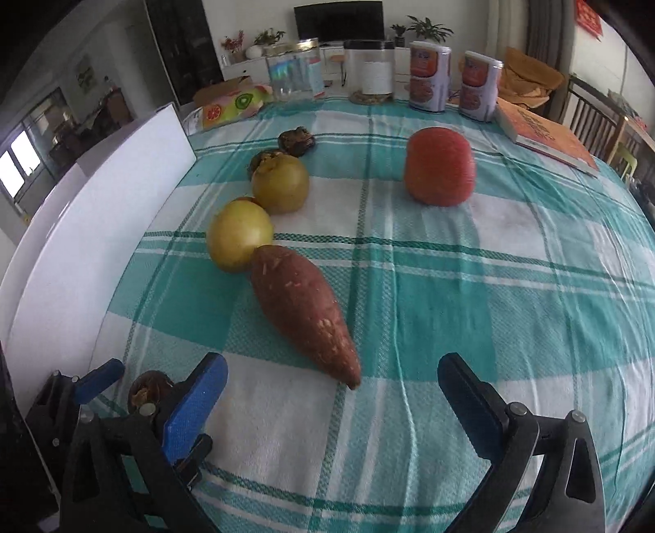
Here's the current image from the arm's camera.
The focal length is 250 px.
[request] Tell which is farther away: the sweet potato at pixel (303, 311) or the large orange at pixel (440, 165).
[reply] The large orange.
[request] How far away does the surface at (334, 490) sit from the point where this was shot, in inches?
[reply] Roughly 4.0 inches.
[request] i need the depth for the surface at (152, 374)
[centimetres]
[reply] Roughly 12.8 centimetres.
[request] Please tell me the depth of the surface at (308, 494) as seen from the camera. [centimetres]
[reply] Roughly 10.2 centimetres.
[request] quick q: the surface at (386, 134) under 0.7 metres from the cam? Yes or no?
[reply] Yes.
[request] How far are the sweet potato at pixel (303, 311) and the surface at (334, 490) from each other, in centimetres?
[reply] Roughly 10.2 centimetres.
